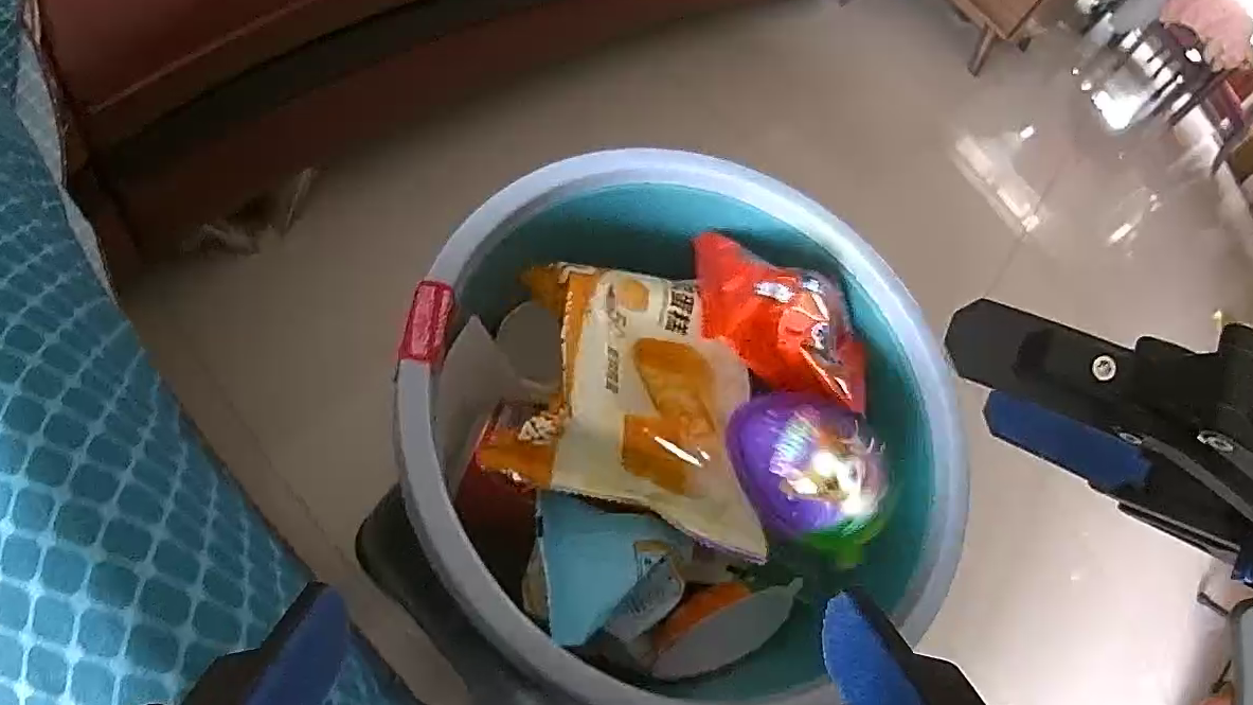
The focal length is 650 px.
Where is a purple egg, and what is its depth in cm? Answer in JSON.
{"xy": [807, 464], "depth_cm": 22.2}
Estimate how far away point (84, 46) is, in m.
0.270
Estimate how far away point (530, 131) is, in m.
0.785
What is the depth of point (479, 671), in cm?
43.8
